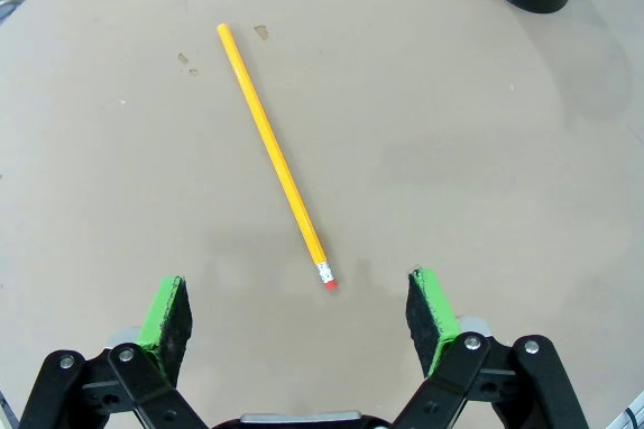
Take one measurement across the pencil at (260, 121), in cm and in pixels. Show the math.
Physical span ≈ 18.4 cm
Edge pixels: (220, 25), (333, 290)
Span in the image = √((333 − 220)² + (290 − 25)²) = 288 px
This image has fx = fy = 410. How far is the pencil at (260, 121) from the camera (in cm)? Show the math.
Distance = focal length × physical span / span in the image = 410 × 18.4 / 288 = 26.2 cm
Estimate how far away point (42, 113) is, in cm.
28.2
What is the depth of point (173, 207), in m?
0.26
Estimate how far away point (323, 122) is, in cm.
24.8
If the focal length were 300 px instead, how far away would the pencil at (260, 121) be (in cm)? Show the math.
Distance = focal length × physical span / span in the image = 300 × 18.4 / 288 = 19.2 cm
